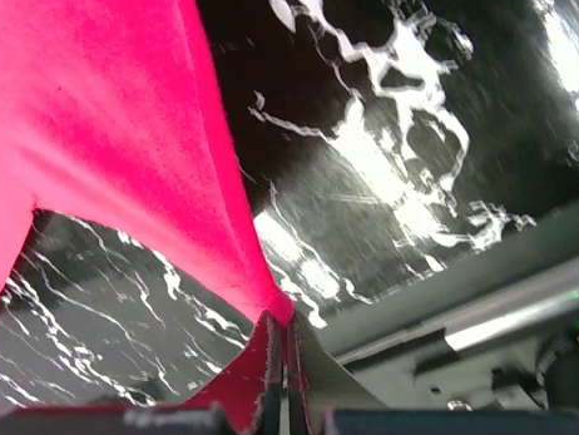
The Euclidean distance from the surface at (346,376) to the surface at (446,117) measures 15 cm.
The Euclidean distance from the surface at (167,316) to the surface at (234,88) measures 18 cm.
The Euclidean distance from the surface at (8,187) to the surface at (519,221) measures 29 cm.
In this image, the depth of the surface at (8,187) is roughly 30 cm.
